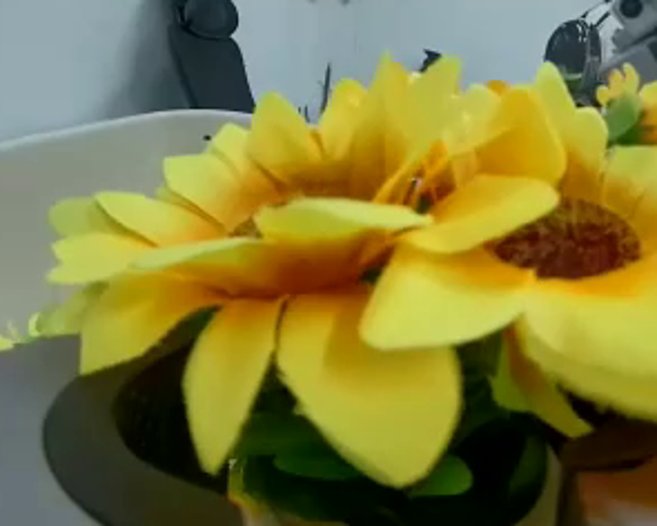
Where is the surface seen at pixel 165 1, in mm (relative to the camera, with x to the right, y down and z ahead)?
(-486, -663, 707)

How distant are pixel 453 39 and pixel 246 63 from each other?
196.0 centimetres

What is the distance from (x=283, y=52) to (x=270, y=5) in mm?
307

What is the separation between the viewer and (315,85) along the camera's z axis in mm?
2227

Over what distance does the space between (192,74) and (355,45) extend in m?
2.27

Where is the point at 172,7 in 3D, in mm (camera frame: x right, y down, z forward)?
(-474, -660, 733)

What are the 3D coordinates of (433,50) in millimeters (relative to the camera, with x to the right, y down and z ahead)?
(843, -1728, 2288)

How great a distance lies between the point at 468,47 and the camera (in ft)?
7.24

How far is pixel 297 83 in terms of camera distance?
6.165 feet

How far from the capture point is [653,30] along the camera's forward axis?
127 mm

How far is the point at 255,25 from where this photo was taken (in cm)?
119.7

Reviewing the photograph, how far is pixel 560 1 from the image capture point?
177.9 centimetres

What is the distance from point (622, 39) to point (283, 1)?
5.728 feet

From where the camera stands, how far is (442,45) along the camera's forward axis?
2250 mm

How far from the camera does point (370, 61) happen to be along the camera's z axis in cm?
245.6

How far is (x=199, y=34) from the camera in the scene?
73.7 cm
